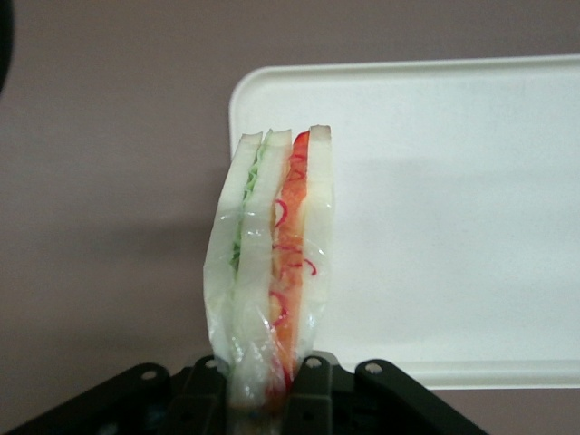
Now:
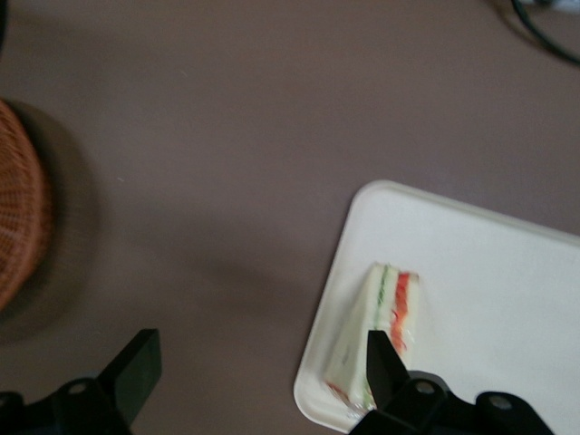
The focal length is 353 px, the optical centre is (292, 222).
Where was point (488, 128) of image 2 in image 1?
out of view
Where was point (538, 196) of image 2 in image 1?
[457, 26]
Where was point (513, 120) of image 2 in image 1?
out of view
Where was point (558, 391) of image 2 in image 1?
[546, 253]
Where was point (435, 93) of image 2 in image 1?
out of view
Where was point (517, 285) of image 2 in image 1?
[465, 146]
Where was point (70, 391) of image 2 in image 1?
on the gripper
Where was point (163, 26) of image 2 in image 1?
out of view
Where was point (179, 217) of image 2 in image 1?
[34, 209]
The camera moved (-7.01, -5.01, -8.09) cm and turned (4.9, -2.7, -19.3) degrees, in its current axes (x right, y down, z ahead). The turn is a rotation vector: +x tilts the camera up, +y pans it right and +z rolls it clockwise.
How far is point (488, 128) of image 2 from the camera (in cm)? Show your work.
Match in image 1: out of view, so can't triangulate
Depth ~ 36.3 cm
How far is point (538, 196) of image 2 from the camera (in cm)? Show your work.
Match in image 1: (457, 26)
Lens distortion: small
Corrected for the turn = (457, 26) rotated by (-4.9, 2.7, 19.3) degrees = (522, 125)
Disparity in y = 125 - 196 = -71 px
Pixels from centre = 125 - 222 = -97 px
Depth = (focal length * move down - pixels from centre * move ahead) / disparity = (353 * (-5.01) - (-97) * (-8.09)) / (-71) = (-1768.53 - 784.73) / (-71) = -2553.26 / (-71) = 36.0 cm
